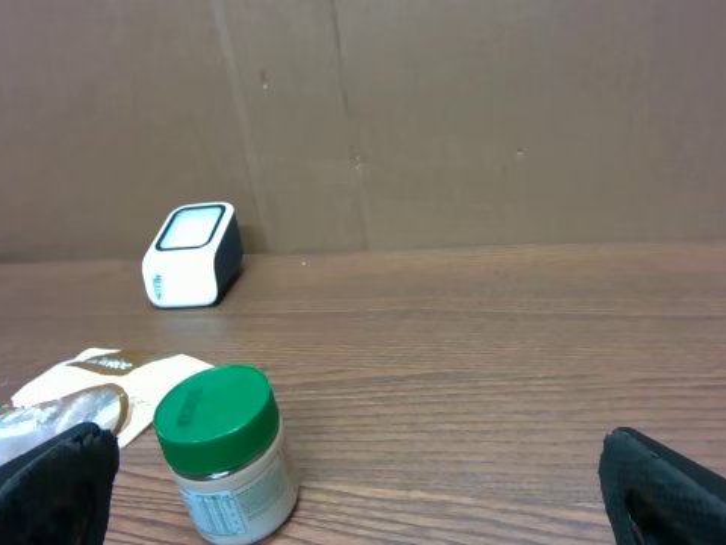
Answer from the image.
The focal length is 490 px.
depth at the spot at (593,58) (inches) = 20
the spot at (67,61) camera distance (inches) = 26
spatial distance the spot at (67,61) to the spot at (65,467) (inches) = 29
the spot at (65,467) depth (from camera) (inches) = 3
range the spot at (58,227) to the spot at (593,58) (inches) = 31
sensor-to-spot at (85,214) distance (inches) = 30
the spot at (58,227) z-depth (inches) = 31
